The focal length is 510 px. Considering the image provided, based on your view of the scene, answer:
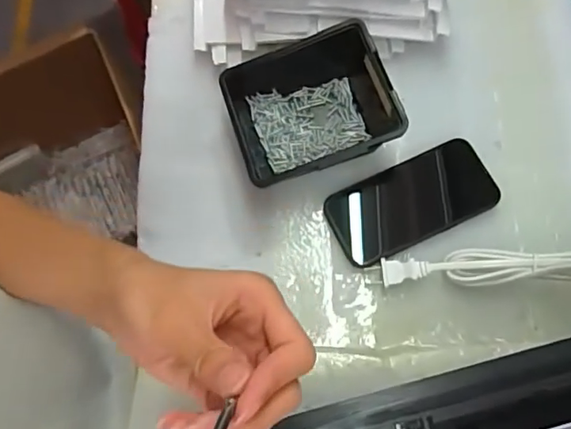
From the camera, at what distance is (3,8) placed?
166.5 cm

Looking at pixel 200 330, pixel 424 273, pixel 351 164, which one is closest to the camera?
pixel 200 330

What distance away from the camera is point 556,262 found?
1.311ft

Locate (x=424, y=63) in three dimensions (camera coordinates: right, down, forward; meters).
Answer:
(0.141, -0.153, 0.517)

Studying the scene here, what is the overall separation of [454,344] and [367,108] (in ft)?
0.764

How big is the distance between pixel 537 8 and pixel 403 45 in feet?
0.516

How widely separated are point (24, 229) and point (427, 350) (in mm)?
323

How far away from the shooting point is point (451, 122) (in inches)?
19.94

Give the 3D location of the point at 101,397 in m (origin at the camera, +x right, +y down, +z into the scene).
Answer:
(-0.175, 0.175, 0.494)

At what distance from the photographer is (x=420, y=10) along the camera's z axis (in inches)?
18.88

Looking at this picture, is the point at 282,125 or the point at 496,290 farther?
the point at 282,125

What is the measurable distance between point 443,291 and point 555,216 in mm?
123

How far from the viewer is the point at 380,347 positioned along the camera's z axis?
0.425 metres

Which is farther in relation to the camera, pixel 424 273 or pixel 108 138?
pixel 108 138

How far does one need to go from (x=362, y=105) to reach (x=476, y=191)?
136 millimetres

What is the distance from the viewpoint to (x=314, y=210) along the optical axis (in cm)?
46.7

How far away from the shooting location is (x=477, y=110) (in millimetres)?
506

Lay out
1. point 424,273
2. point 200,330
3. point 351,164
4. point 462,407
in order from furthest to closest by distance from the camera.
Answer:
point 351,164, point 424,273, point 462,407, point 200,330

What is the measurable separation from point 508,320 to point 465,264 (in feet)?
0.198

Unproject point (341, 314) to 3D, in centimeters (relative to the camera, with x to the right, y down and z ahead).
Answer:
(4.9, 8.5, 44.0)

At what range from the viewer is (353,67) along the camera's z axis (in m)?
0.491

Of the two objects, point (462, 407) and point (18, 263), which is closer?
point (462, 407)

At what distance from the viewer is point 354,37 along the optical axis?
46.3 cm
